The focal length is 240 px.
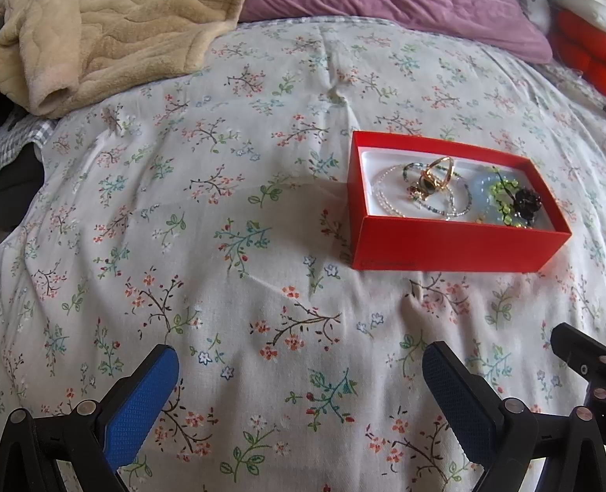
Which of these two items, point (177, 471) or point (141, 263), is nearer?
point (177, 471)

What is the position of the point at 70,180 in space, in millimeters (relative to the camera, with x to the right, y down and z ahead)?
(-351, -103, 321)

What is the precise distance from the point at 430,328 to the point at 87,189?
0.42 metres

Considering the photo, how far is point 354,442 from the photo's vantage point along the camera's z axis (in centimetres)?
14.3

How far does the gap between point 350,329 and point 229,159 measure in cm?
20.0

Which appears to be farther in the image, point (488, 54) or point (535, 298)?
point (488, 54)

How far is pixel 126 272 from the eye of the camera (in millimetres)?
217

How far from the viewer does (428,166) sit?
204mm

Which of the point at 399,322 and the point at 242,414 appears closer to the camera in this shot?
the point at 242,414

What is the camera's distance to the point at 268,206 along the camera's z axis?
0.771 feet

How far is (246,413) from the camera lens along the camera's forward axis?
152mm

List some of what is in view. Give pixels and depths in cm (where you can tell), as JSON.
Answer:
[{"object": "green bead strand", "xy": [501, 198]}, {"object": "red open box", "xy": [454, 245], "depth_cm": 17.5}, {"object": "beige fleece blanket", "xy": [106, 45]}]

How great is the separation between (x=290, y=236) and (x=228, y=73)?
0.959ft

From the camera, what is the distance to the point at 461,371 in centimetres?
7.9

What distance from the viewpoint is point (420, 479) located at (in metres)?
0.12

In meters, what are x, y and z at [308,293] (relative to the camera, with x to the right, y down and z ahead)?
(0.004, 0.032, 0.197)

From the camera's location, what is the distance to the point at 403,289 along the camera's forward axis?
199 mm

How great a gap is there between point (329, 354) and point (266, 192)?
0.467ft
